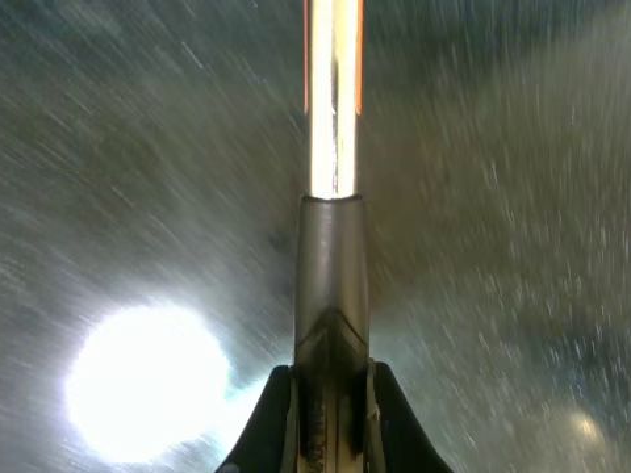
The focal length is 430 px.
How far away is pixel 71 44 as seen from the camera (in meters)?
0.195

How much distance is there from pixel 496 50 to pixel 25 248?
233 mm

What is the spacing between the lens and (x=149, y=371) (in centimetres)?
19.0

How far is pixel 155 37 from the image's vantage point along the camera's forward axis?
0.197m

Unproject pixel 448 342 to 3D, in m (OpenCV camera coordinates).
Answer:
(0.062, 0.049, 0.196)

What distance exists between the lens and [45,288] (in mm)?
190

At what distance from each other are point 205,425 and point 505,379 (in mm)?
137

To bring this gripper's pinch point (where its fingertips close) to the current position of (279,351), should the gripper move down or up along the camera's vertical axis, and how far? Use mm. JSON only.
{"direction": "down", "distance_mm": 20}

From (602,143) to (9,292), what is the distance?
0.922ft

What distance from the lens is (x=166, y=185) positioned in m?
0.194

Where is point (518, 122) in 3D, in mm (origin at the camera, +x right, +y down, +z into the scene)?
(97, -54, 203)

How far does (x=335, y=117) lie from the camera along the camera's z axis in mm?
79

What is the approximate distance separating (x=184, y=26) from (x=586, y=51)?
0.192 metres

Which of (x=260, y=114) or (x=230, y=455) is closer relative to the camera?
(x=230, y=455)

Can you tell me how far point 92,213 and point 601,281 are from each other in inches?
9.34

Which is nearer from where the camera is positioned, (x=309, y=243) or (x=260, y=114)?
(x=309, y=243)

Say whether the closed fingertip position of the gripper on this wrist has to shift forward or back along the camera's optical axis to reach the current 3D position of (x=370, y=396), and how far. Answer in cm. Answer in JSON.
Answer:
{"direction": "back", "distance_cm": 1.8}

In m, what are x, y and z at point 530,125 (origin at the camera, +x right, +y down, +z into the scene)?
(0.103, -0.053, 0.203)

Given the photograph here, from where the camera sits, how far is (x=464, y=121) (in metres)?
0.201

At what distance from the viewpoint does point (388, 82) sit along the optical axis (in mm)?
201

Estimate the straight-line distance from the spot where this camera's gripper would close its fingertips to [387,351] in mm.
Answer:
102

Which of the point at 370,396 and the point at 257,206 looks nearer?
the point at 370,396

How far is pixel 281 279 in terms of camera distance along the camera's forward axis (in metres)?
0.194

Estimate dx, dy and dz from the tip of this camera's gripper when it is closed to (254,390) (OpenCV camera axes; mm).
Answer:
(-30, 37, 92)

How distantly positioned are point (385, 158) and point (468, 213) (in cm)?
4.7
